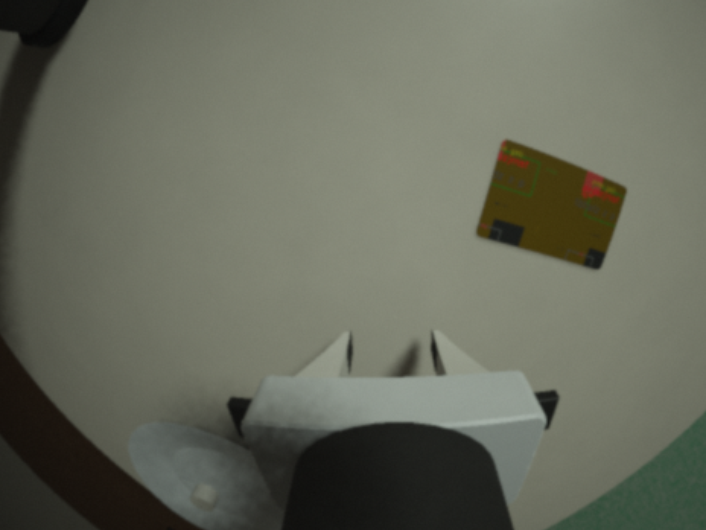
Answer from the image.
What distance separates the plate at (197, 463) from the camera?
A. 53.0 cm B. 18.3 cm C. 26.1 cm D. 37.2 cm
C
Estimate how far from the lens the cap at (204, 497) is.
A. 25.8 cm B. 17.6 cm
A
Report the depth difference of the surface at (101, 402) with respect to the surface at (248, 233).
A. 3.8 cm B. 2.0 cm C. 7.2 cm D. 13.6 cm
C
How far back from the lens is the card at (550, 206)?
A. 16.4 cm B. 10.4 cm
A
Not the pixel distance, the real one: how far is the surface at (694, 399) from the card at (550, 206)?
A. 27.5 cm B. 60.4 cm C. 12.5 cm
A
